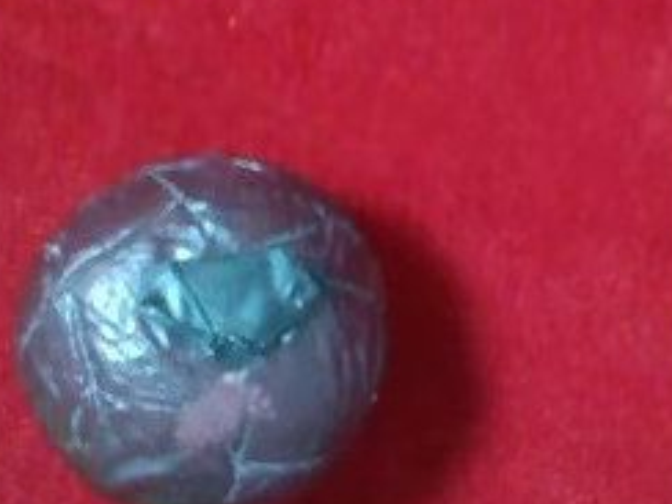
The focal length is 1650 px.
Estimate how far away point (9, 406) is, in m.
0.305
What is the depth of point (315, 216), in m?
0.265
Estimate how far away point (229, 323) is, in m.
0.251
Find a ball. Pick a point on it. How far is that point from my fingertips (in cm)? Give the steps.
Where the fingertips would meet: pixel (502, 487), depth: about 12.0 cm
Ball: pixel (202, 334), depth: about 25.1 cm
Forward = object depth - fingertip depth = 25.1 - 12.0 = 13.1 cm
Right of the fingertips: about -4.0 cm
Down from the fingertips: about 1.1 cm
Total distance = sqrt(forward^2 + right^2 + down^2) = sqrt(13.1^2 + (-4.0)^2 + 1.1^2) = 13.7 cm
